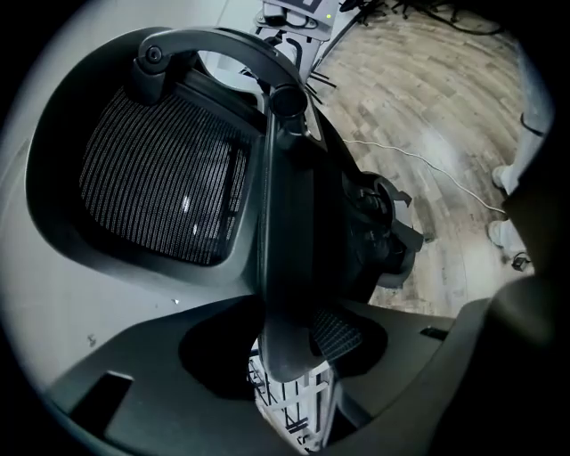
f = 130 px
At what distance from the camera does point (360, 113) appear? 1.034 m
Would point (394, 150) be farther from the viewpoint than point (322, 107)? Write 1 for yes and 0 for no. 0
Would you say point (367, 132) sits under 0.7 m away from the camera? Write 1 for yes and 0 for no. 0
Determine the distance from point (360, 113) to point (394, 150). 0.628 m
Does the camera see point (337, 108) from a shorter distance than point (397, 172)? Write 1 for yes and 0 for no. 0
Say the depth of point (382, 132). 0.859 m
